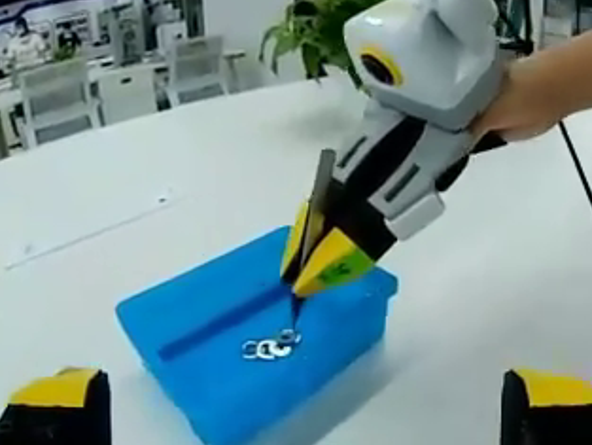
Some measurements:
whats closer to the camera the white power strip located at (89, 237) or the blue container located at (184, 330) blue container
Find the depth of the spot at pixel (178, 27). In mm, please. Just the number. 3272
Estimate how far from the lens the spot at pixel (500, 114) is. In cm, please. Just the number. 20.6
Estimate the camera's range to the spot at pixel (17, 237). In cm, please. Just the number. 45.3
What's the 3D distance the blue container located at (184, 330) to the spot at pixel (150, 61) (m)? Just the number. 3.106
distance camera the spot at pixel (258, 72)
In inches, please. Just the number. 120.7
